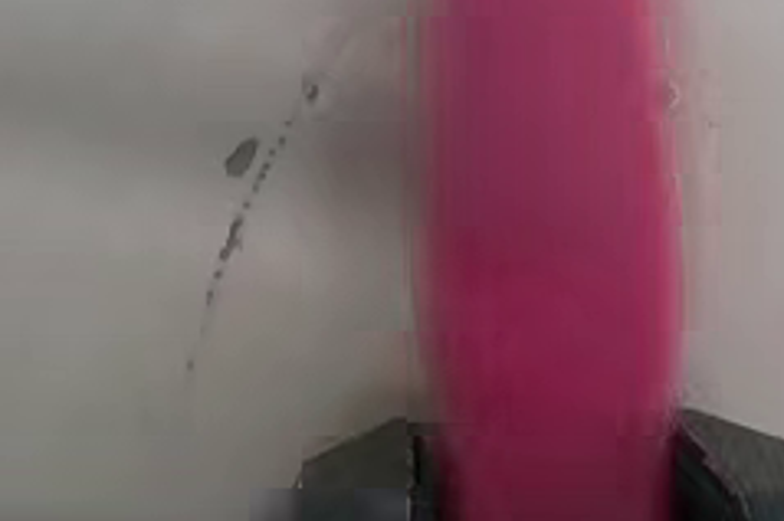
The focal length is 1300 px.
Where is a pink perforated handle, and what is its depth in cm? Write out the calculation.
Position in the image: (549, 260)
Edge pixels: (427, 209), (673, 202)
Size in pixels = √((673 - 427)² + (209 - 202)²) = 246 px
Physical size ≈ 2.0 cm
Depth = focal length · physical size / size in pixels = 1300 · 2.0 / 246 = 10.6 cm
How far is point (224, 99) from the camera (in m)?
0.118
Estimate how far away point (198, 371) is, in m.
0.108
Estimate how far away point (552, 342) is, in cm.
9.7
